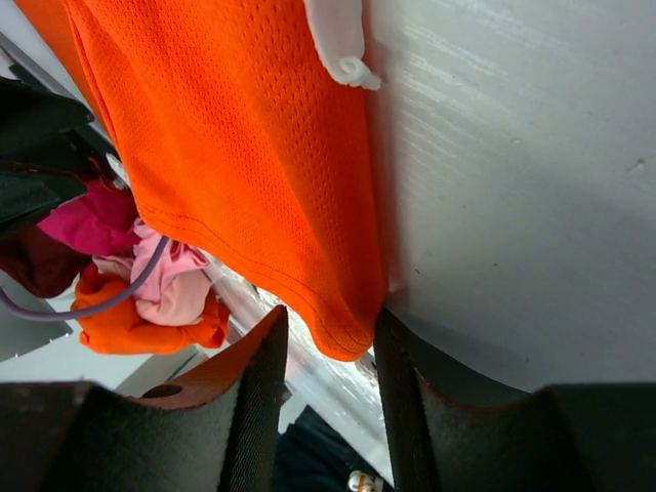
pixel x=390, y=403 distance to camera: 4.4in.
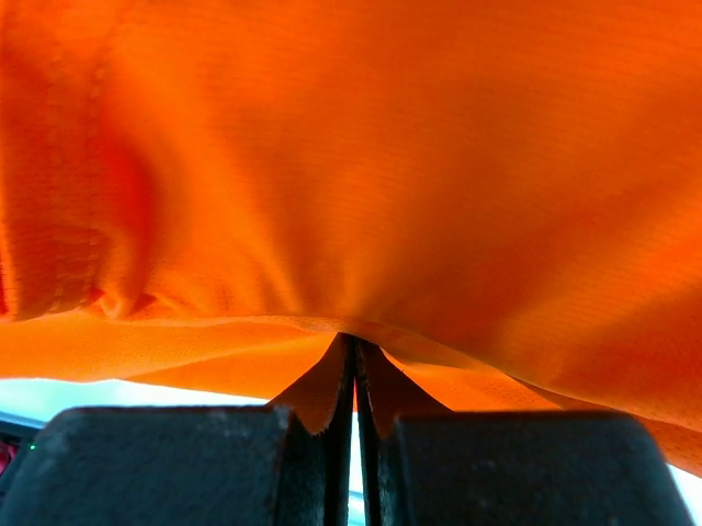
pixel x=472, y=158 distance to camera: 3.2in.
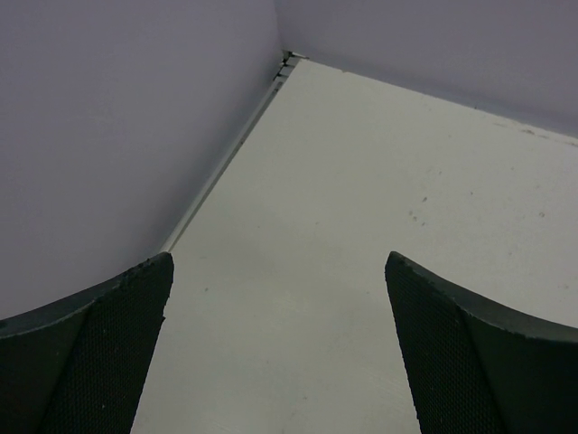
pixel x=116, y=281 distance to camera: 4.1in.
